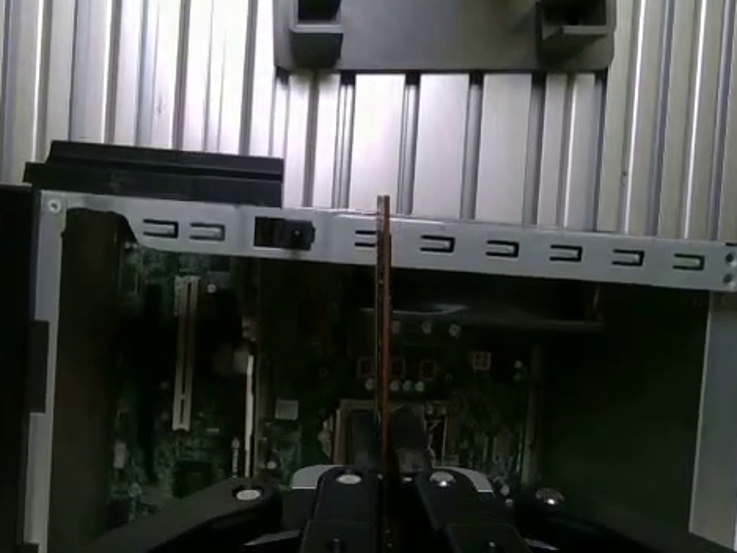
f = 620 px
- Camera-to-spot at pixel (286, 219) range?
[A] 44.7 cm
[B] 30.0 cm
[C] 20.1 cm
[D] 66.6 cm
- C
- Is the spot at pixel (473, 492) less than 8 cm from the camera?
[A] Yes
[B] No
- B
- Between the spot at pixel (602, 107) and the spot at pixel (227, 505), how far is it?
[A] 24.8 cm
[B] 17.2 cm
[C] 35.6 cm
- C
- distance camera the spot at pixel (602, 107)
[A] 26.1 cm
[B] 17.6 cm
[C] 38.6 cm
[D] 57.1 cm
- C
- At what distance from the camera does the spot at pixel (315, 319) appear?
[A] 36.6 cm
[B] 18.8 cm
[C] 71.2 cm
[D] 138.7 cm
- A
